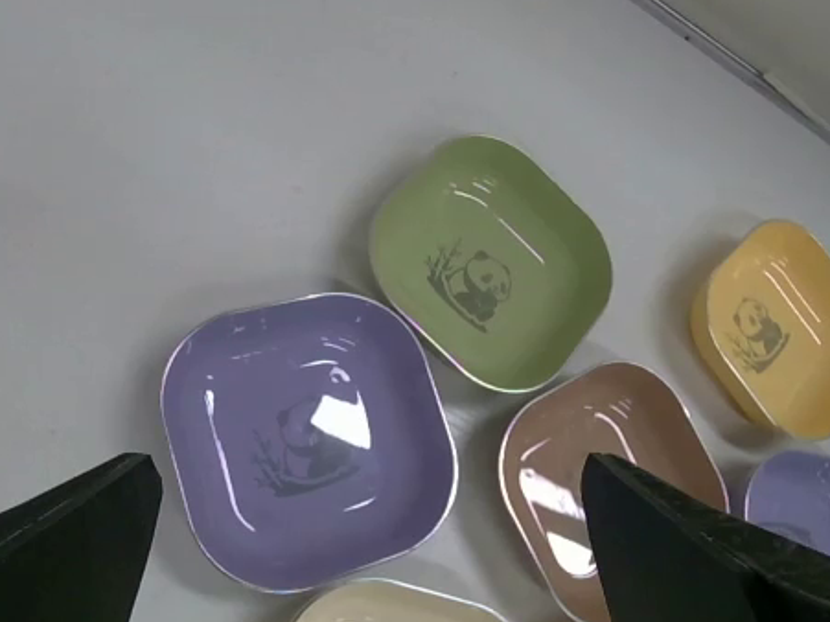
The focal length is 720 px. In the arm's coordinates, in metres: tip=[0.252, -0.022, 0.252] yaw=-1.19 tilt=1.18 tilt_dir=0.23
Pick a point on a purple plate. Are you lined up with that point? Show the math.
Purple plate: at (306, 427)
Going straight down, the gripper lands at: (226, 538)
Offset right in the picture ≈ 0.042 m
Offset up in the picture ≈ 0.061 m
Picture right, in the arm's axes = (cos(yaw), sin(yaw)) = (cos(-1.19), sin(-1.19)) = (0.372, -0.928)
Picture up, in the arm's axes = (-sin(yaw), cos(yaw)) = (0.928, 0.372)
Move = offset right · picture right + offset up · picture up = 0.042 · (0.372, -0.928) + 0.061 · (0.928, 0.372) = (0.072, -0.016) m
Target = tip + move = (0.252, -0.022) + (0.072, -0.016) = (0.324, -0.038) m
Length of the move = √(0.072² + (-0.016)²) = 0.074 m
Lined up (within 0.02 m)? 0.074 ≥ 0.02, so no
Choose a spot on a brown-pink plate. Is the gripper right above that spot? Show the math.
Brown-pink plate: at (617, 409)
Going straight down, the gripper lands at: (226, 538)
Offset right in the picture ≈ 0.248 m
Offset up in the picture ≈ 0.086 m
Picture right, in the arm's axes = (cos(yaw), sin(yaw)) = (cos(-1.19), sin(-1.19)) = (0.372, -0.928)
Picture up, in the arm's axes = (-sin(yaw), cos(yaw)) = (0.928, 0.372)
Move = offset right · picture right + offset up · picture up = 0.248 · (0.372, -0.928) + 0.086 · (0.928, 0.372) = (0.172, -0.198) m
Target = tip + move = (0.252, -0.022) + (0.172, -0.198) = (0.424, -0.220) m
Length of the move = √(0.172² + (-0.198)²) = 0.262 m
Lined up (within 0.02 m)? 0.262 ≥ 0.02, so no
